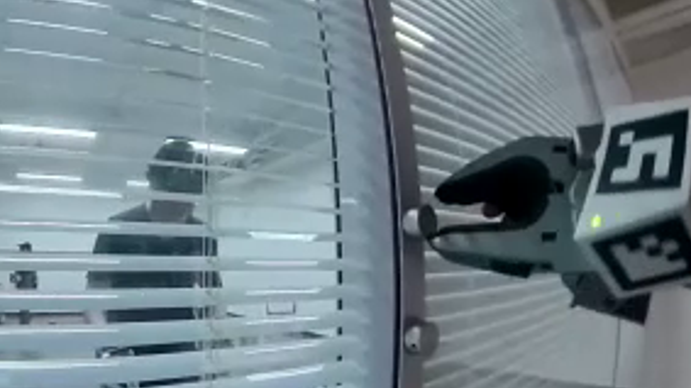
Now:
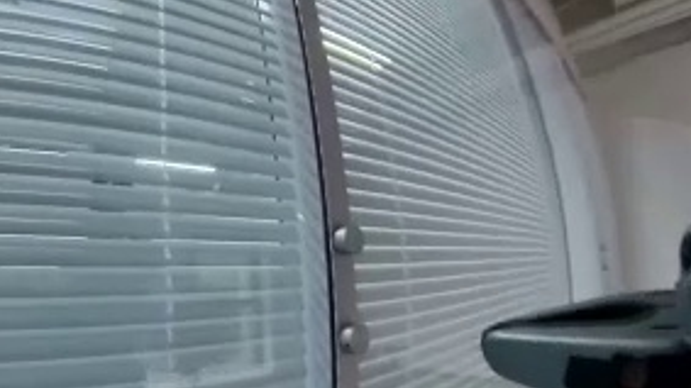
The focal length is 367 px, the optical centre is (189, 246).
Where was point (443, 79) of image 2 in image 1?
[495, 59]
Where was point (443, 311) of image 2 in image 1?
[504, 306]
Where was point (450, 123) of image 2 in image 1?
[504, 106]
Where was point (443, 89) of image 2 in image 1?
[495, 70]
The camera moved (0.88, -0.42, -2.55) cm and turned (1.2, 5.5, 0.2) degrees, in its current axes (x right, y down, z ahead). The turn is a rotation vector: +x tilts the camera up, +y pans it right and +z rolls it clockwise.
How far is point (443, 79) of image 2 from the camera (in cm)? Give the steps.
Same point in image 1: (495, 59)
Lens distortion: too large to triangulate
Depth ≈ 54.3 cm
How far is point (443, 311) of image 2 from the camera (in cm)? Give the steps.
Same point in image 1: (504, 306)
Lens distortion: too large to triangulate
Depth ≈ 43.4 cm
